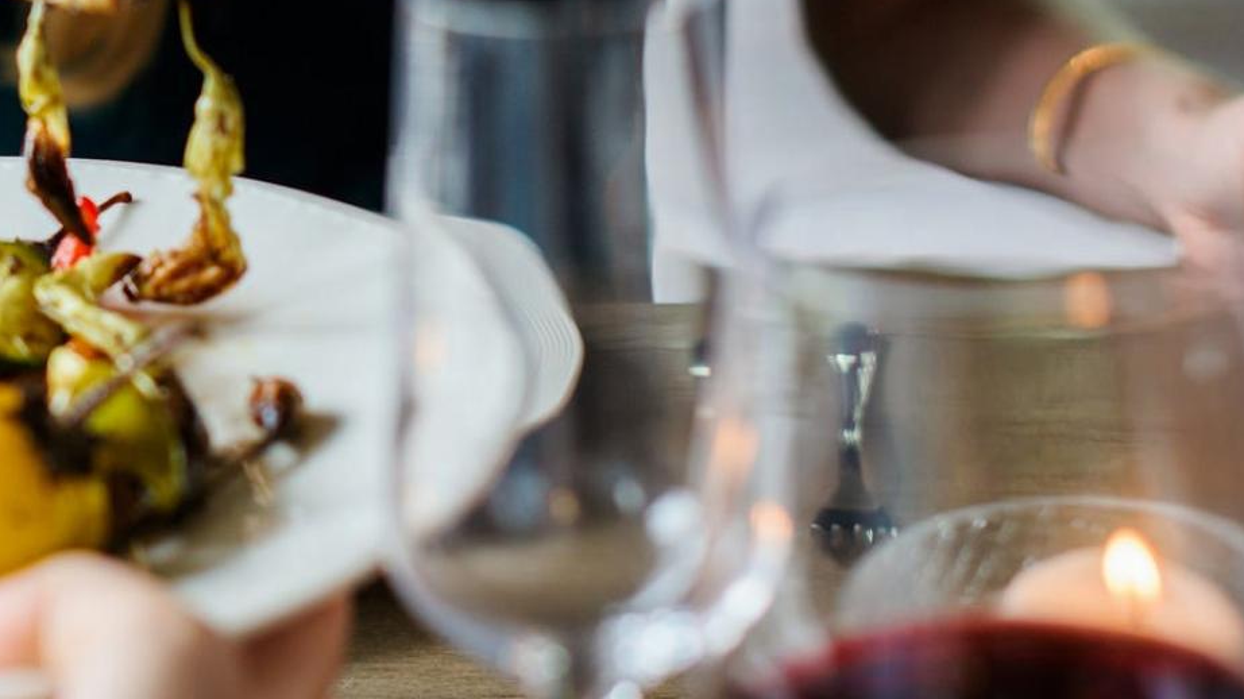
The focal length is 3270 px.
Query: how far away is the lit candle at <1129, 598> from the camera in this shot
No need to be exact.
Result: 0.61 meters
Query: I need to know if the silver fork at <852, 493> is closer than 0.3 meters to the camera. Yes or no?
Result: no
